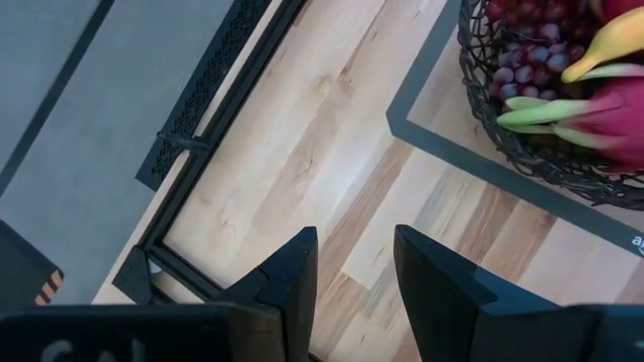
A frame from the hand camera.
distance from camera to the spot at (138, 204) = 143.4 cm
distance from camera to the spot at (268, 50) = 44.4 cm
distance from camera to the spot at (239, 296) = 6.2 cm
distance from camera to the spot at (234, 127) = 45.0 cm
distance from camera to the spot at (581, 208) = 35.9 cm
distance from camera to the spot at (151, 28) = 152.9 cm
